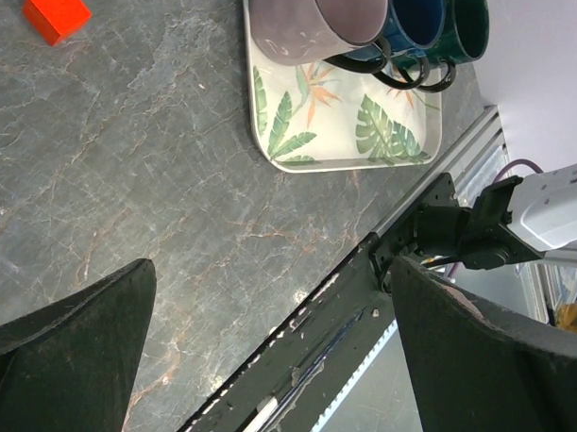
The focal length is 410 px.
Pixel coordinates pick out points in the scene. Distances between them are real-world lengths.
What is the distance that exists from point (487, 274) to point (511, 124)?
0.833 ft

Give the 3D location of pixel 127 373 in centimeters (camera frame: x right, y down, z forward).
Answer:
(-4.8, 4.7, 12.0)

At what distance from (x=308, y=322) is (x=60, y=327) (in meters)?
0.346

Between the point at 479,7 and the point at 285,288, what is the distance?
366mm

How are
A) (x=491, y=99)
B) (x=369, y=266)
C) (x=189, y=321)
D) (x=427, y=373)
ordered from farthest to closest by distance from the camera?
(x=491, y=99) > (x=369, y=266) > (x=189, y=321) > (x=427, y=373)

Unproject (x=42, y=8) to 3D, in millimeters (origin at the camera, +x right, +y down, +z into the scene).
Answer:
(-143, -120, 230)

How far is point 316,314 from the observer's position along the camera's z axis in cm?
42.1

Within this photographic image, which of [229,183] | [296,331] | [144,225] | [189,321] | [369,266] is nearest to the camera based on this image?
[144,225]

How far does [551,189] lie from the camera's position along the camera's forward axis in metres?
0.378

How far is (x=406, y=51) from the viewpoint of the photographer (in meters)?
0.381

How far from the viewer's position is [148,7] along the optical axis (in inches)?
11.63

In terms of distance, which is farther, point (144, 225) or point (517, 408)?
point (144, 225)

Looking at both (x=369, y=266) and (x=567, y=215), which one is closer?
(x=567, y=215)

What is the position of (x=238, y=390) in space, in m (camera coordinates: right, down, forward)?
(-0.045, 0.154, 0.360)

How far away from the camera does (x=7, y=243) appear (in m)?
0.243

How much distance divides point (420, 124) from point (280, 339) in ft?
1.078

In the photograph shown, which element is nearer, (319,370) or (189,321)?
(189,321)

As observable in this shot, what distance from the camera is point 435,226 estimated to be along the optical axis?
0.491 m

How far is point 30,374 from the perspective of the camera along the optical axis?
0.073m

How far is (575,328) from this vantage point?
2.944ft

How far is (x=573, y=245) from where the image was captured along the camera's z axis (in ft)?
2.455

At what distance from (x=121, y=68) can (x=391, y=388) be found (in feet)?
1.520
